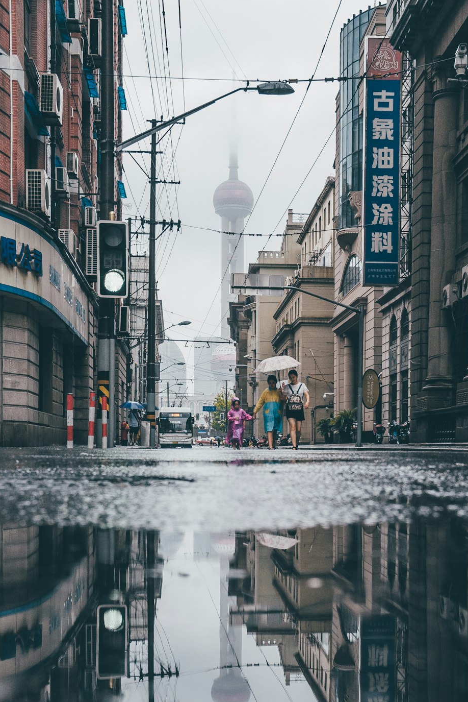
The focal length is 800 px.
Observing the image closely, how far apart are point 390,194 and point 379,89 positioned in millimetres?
4283

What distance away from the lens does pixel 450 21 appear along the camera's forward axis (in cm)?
2863

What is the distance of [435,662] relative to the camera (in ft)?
3.85

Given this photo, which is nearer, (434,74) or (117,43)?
(434,74)

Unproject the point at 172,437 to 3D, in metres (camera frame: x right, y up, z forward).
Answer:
(-4.06, -5.69, 52.40)

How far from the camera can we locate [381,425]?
138 ft

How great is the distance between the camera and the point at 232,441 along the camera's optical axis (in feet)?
77.0

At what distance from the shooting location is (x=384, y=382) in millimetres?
43088

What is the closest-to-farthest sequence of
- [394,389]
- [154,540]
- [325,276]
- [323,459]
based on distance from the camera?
1. [154,540]
2. [323,459]
3. [394,389]
4. [325,276]

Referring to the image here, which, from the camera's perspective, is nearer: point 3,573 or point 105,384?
point 3,573

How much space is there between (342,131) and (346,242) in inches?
285

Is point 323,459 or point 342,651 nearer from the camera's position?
point 342,651

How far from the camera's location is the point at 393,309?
4082 cm

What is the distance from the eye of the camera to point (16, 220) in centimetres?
1989

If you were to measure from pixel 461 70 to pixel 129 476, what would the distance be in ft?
49.0

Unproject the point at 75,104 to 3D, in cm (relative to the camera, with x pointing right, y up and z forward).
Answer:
(-602, 933, 3031)

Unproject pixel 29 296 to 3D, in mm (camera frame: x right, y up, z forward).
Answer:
(-5263, 1388, 20557)

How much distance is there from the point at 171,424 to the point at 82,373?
21.6 meters

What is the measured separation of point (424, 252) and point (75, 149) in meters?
13.8

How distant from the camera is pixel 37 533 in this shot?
7.95 ft

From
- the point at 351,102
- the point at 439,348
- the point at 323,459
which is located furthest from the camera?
the point at 351,102

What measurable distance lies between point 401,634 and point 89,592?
2.18 feet

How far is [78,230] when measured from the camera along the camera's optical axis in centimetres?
3142
